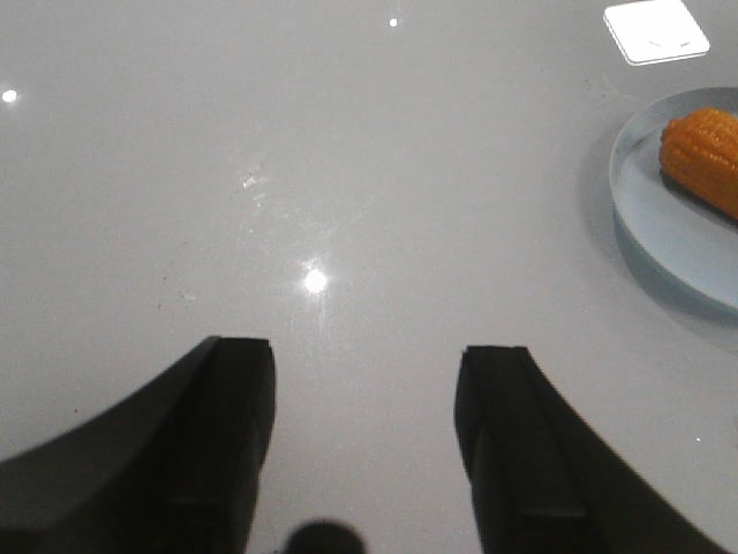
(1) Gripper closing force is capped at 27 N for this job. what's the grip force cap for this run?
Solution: 27 N
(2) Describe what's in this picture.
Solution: Two dark, open gripper jaws are over a shiny pale grey surface, with an orange corn-like object on a light blue-grey plate at the right edge and a small white square item at the top right.
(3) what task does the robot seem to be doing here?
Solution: It may be a pick-and-place job with the corn-like object and the plate, but one frame doesn't make that certain.
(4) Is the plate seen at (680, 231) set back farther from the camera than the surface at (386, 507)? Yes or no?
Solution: yes
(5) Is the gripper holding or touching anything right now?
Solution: No, the jaws are open with nothing between them.
